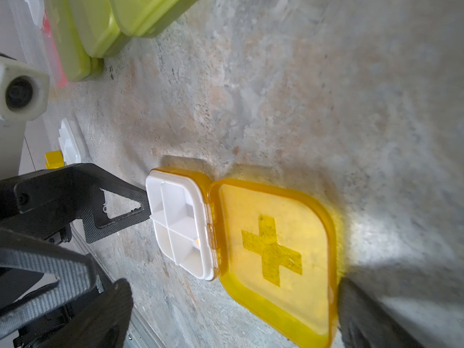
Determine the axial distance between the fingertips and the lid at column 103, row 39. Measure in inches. 4.5
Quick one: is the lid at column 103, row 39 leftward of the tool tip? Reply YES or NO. YES.
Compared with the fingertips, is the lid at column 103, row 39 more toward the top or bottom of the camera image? Top.
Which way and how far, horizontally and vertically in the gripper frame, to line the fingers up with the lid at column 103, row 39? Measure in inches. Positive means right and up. (-3.6, 3.5)
